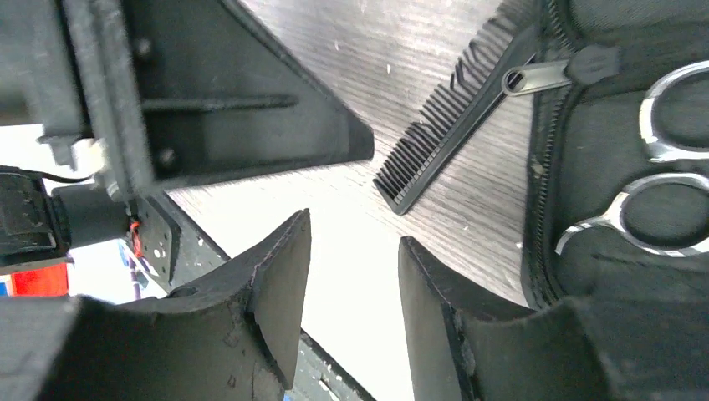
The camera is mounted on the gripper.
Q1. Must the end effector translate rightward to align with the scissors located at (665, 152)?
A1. yes

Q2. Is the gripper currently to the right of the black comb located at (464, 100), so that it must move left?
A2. no

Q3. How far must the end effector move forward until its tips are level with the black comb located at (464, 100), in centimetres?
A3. 4.1 centimetres from the fingertips.

